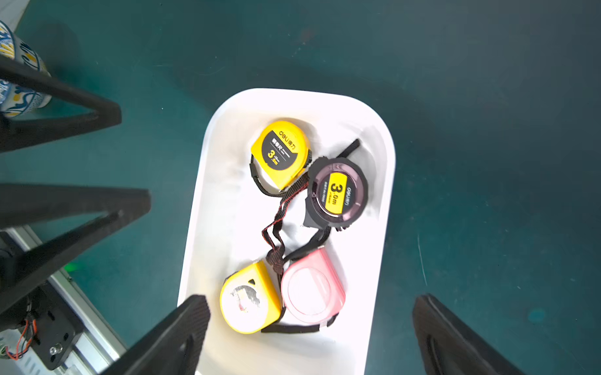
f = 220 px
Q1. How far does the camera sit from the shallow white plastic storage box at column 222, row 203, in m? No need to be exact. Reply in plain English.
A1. The shallow white plastic storage box at column 222, row 203 lies at roughly 0.23 m from the camera.

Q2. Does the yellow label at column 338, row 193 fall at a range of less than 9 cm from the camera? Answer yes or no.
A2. No.

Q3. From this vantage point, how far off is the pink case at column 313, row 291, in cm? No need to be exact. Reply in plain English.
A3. The z-distance from the camera to the pink case at column 313, row 291 is 22 cm.

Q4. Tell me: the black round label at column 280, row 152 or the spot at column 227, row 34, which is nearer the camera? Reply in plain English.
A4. Between the spot at column 227, row 34 and the black round label at column 280, row 152, the nearer to the camera turns out to be the black round label at column 280, row 152.

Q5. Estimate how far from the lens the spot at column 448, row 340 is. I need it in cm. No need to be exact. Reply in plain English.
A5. The camera sees the spot at column 448, row 340 at a depth of 7 cm.

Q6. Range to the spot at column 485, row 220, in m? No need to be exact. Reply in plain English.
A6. The spot at column 485, row 220 sits 0.21 m from the camera.

